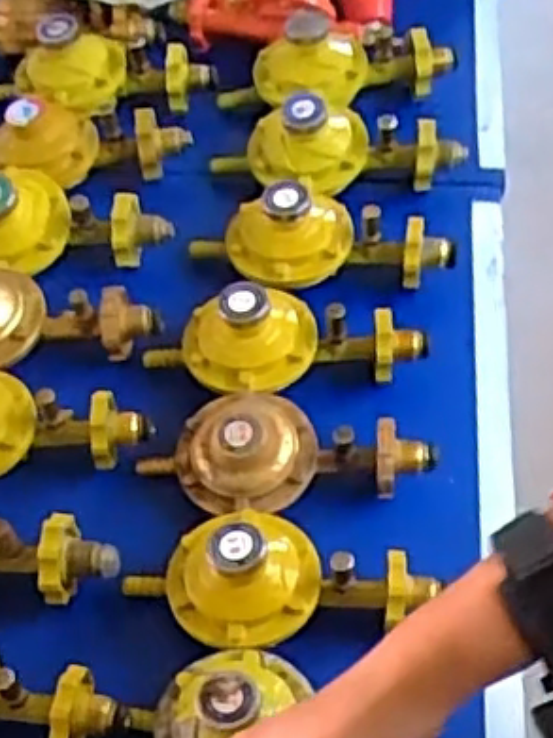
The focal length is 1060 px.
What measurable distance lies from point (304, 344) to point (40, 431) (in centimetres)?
17.2

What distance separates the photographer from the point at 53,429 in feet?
2.109

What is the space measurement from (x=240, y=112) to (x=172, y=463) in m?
0.340

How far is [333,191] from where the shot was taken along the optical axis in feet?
2.596

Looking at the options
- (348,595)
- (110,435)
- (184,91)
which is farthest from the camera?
(184,91)

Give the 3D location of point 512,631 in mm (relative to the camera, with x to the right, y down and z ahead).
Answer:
(90, 99, 398)

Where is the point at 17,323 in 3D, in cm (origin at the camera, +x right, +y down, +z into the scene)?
(-16.4, -2.8, 68.1)

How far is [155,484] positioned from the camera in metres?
0.645

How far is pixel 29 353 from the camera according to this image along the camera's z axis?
684 mm

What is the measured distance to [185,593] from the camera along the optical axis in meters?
0.564

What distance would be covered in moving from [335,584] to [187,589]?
80 millimetres

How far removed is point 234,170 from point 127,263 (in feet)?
0.388

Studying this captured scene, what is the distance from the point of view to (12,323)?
68.2 centimetres

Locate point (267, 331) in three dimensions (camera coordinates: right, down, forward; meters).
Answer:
(-0.006, -0.022, 0.671)

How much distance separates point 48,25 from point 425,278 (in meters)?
0.339

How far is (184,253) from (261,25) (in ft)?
0.753

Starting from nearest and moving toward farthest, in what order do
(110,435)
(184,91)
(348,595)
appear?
1. (348,595)
2. (110,435)
3. (184,91)

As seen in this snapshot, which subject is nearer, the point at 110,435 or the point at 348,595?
the point at 348,595

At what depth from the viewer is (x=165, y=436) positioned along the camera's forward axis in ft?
2.139

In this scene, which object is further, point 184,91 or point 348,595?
point 184,91

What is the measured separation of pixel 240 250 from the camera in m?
0.735

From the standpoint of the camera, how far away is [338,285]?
0.749m
